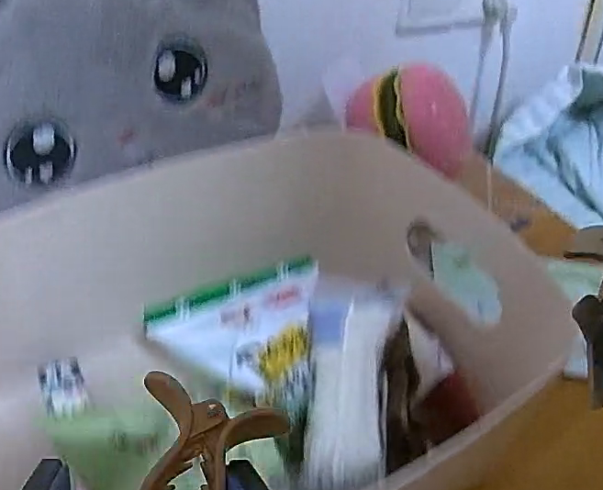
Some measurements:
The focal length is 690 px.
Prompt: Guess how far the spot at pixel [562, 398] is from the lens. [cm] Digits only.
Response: 44.8

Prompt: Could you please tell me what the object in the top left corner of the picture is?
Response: It is a grey plush with large, shiny black eyes.

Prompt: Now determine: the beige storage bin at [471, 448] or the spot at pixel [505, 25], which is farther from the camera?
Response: spot at pixel [505, 25]

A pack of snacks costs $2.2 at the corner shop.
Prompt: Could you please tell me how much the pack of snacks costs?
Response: The pack of snacks costs $2.2.

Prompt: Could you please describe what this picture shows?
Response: A beige plastic bin holding several packages sits on a wooden surface, with a grey plush with big shiny eyes and a pink burger-shaped object behind it.

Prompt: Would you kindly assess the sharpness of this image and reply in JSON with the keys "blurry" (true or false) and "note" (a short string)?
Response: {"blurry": true, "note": "The image is soft, and the items in the middle look smeared."}

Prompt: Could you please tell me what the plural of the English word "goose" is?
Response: Geese

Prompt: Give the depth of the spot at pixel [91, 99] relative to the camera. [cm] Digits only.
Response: 40.8

